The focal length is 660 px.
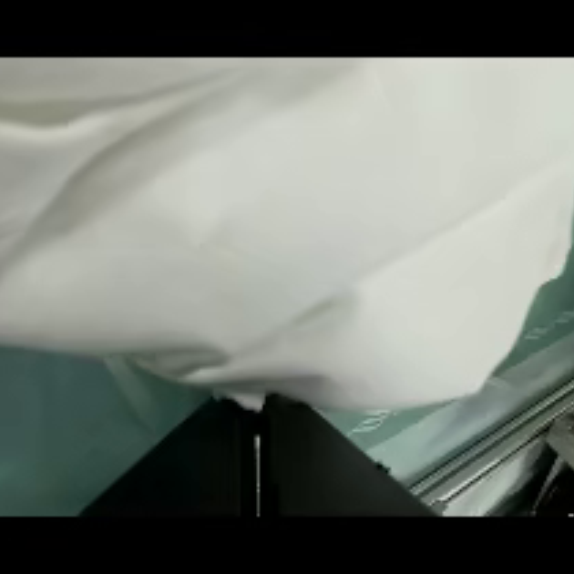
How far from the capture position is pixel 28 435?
166 mm

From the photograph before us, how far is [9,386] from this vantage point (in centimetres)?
15.4

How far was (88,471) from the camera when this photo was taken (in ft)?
0.609

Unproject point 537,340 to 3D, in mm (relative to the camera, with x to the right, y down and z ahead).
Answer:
(147, 31, 390)

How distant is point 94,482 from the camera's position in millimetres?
189

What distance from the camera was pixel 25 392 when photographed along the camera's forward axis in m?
0.158

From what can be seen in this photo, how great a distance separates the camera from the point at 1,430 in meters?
0.159

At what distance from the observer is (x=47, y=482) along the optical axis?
0.178 m

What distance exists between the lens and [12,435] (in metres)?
0.162

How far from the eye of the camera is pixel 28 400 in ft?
0.523
